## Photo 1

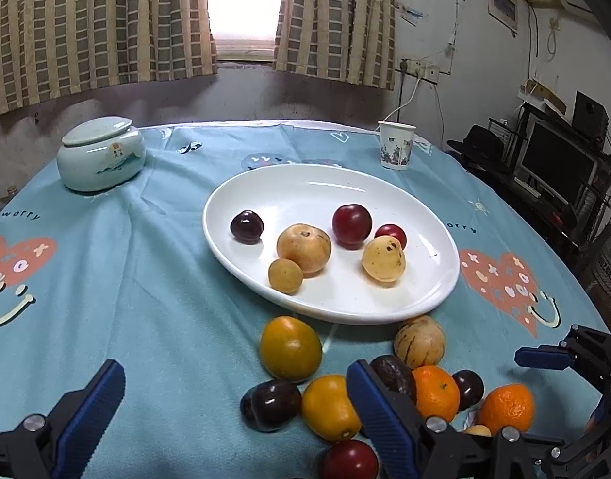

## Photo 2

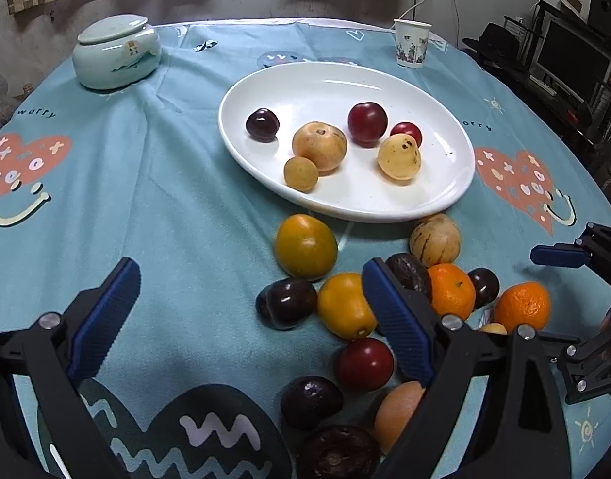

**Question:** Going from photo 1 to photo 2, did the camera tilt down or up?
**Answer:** down

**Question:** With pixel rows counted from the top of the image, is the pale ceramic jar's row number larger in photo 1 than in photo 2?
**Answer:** yes

